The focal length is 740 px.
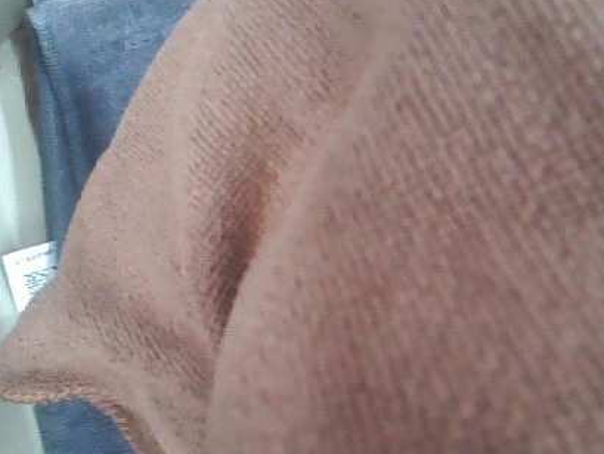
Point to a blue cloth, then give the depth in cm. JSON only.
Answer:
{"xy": [68, 144], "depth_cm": 30.4}

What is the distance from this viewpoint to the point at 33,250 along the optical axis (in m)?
0.305

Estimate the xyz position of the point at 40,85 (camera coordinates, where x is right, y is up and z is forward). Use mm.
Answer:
(-105, 57, 302)

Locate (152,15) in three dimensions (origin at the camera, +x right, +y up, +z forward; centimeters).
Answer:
(-5.9, 8.3, 29.6)

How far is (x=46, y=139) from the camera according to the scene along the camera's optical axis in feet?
1.007

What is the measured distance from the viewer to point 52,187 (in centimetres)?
30.6

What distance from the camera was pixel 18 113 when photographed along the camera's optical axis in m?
0.320

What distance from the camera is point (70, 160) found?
304 millimetres

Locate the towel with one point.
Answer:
[468,292]

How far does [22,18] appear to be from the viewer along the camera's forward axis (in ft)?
1.008

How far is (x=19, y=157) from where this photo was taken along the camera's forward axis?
1.048 feet

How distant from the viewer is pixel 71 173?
303 mm
